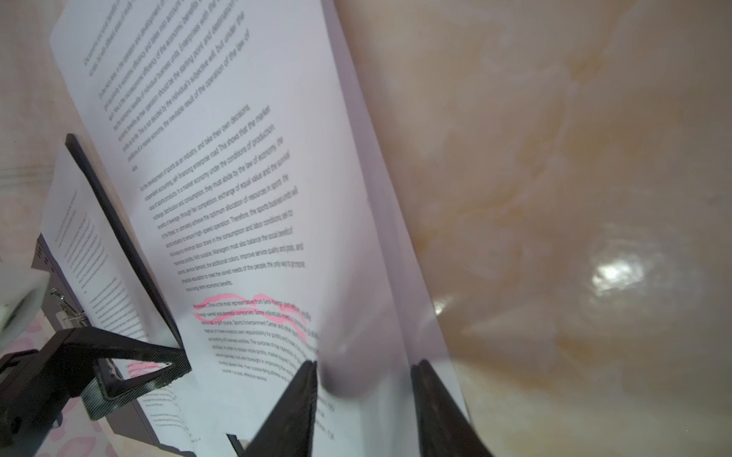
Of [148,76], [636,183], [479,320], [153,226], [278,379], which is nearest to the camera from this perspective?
[636,183]

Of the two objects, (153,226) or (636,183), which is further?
(153,226)

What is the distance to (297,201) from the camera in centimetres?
10.2

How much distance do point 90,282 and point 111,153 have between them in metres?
0.198

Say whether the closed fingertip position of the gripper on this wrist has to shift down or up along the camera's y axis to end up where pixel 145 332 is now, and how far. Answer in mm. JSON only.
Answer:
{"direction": "down", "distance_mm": 41}

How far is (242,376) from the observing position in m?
0.176

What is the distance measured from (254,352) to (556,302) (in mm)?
158

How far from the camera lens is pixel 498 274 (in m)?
0.082

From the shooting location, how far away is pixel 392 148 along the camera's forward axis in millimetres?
84

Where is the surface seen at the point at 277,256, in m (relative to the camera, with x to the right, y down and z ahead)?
(-0.040, 0.012, 0.118)

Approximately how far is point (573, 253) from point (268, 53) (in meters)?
0.113

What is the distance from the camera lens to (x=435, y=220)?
8.6 cm

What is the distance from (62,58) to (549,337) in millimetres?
304

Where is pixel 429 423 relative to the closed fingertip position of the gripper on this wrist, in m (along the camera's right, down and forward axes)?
(0.020, 0.001, -0.022)

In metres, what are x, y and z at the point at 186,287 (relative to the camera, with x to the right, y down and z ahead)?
(-0.123, 0.038, 0.178)

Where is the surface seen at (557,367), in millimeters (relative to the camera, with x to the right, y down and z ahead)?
(62, 41, 82)

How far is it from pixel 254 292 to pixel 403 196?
98 mm

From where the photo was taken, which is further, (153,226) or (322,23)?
(153,226)

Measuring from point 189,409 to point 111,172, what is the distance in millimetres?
213

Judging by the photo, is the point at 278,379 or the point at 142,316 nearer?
the point at 278,379

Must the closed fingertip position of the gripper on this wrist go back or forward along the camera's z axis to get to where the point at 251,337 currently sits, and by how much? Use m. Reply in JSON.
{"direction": "forward", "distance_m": 0.061}

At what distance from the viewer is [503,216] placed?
0.076 metres

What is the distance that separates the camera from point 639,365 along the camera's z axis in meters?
0.071

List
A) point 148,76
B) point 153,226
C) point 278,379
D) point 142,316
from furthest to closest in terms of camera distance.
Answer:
point 142,316 → point 153,226 → point 278,379 → point 148,76

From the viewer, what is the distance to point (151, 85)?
130mm

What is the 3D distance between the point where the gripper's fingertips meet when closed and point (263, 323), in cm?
7.5

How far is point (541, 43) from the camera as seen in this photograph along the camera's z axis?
6.2 cm
